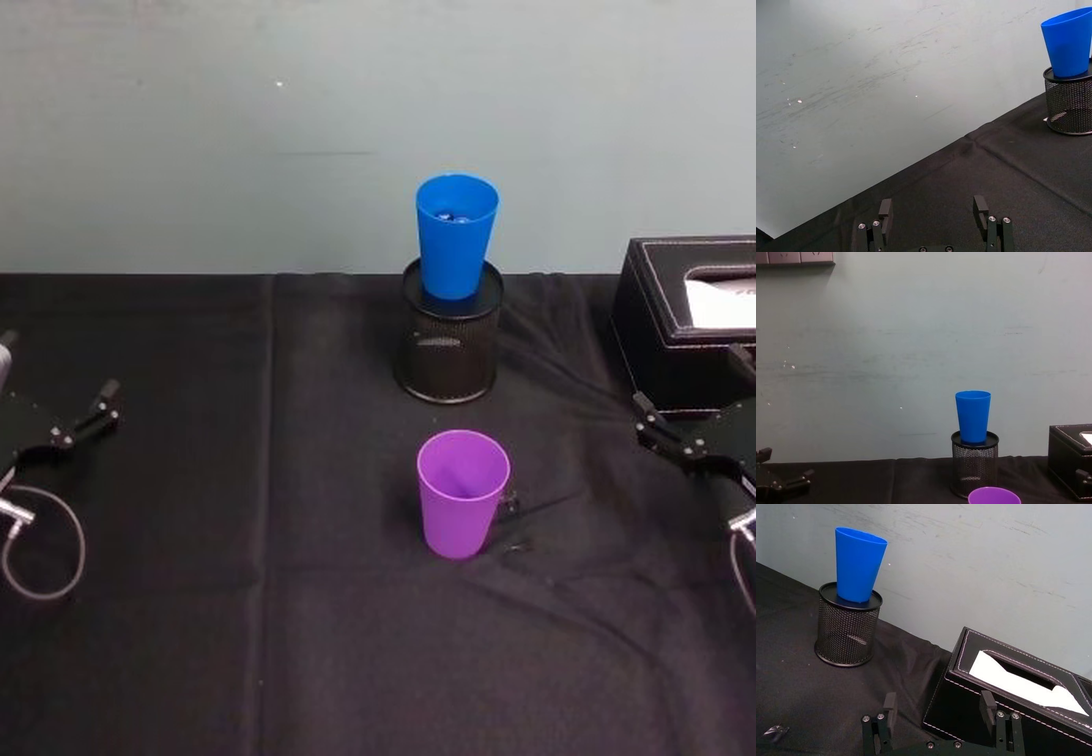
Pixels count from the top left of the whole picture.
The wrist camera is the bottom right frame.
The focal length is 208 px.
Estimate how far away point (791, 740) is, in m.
0.197
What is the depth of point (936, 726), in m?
0.242
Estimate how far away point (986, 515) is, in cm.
57.0
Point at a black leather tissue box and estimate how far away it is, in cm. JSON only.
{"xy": [1008, 698], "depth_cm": 20.0}
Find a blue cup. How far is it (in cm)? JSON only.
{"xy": [858, 564], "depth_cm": 24.2}
